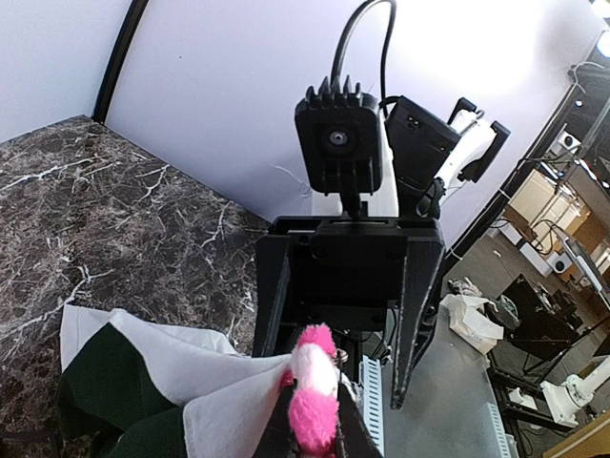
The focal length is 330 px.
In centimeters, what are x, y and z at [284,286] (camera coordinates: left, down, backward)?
(0.8, 3.0, -16.4)

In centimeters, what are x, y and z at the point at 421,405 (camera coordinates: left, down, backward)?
(-22.5, 33.0, -51.9)

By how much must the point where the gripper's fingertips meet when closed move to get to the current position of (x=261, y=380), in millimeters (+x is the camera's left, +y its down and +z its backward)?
(17, 2, -19)

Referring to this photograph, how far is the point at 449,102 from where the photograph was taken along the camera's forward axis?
0.63 meters

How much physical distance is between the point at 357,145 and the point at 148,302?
1.283 feet

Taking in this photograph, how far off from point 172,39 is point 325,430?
83.2 centimetres

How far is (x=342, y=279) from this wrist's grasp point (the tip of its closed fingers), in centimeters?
10.2

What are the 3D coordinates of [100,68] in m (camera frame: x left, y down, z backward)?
(0.507, -0.401, -0.653)

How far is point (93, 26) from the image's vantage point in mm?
536

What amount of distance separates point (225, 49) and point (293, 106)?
0.21 meters

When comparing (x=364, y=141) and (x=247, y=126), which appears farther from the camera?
(x=247, y=126)

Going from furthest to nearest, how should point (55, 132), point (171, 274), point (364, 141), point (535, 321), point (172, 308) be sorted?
point (535, 321)
point (55, 132)
point (171, 274)
point (172, 308)
point (364, 141)

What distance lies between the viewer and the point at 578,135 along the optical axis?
22.06 inches

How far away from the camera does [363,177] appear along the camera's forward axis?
16.0cm

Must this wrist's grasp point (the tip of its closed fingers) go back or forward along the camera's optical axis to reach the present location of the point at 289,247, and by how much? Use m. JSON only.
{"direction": "forward", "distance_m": 0.081}

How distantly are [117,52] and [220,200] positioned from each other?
0.48m

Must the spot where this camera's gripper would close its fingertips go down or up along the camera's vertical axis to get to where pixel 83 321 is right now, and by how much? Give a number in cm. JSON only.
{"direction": "down", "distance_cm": 5.8}

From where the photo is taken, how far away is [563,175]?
1.944 feet

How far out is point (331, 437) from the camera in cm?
6.6

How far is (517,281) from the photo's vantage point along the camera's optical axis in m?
3.21

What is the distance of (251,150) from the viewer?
29.59 inches

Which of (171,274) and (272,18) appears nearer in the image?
(171,274)

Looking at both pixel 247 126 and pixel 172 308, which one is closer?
pixel 172 308

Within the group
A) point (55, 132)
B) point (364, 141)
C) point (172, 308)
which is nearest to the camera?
point (364, 141)

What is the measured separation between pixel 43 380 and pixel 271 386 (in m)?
0.32

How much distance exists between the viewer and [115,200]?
1.750 ft

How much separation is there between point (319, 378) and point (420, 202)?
233 mm
